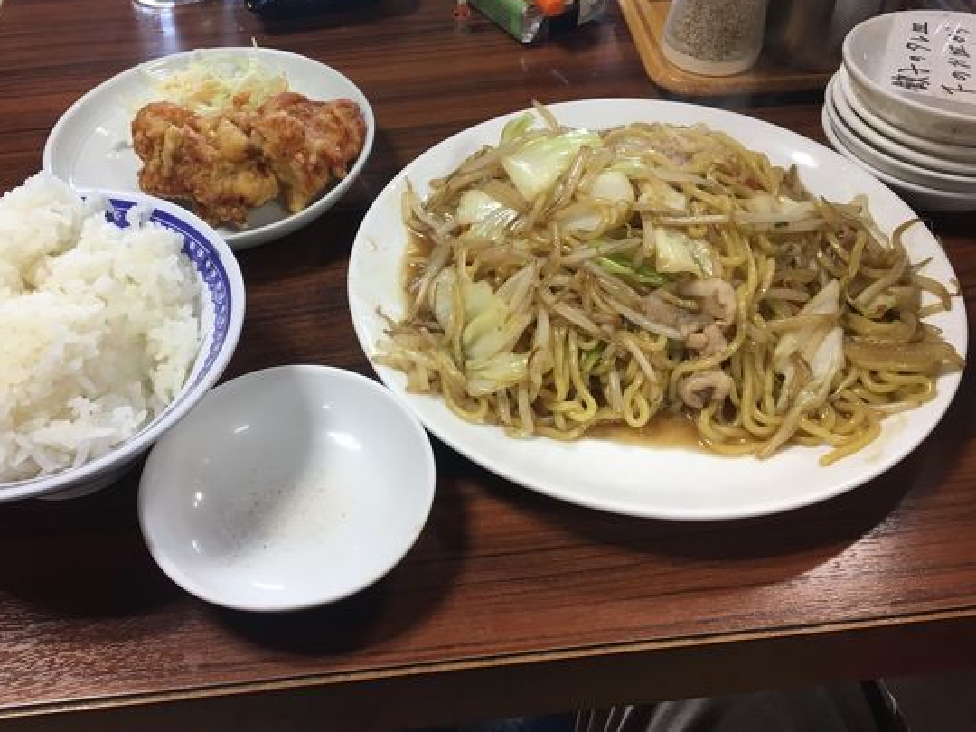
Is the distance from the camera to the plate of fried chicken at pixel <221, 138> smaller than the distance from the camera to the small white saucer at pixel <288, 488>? nope
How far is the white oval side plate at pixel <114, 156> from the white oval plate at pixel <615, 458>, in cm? roughly 31.5 cm
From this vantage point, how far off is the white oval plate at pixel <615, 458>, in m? roughly 0.513 m
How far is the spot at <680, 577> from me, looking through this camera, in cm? roughly 49.2 cm
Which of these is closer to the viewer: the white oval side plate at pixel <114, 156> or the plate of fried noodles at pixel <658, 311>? the plate of fried noodles
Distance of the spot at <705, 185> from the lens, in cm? roughly 57.4 cm
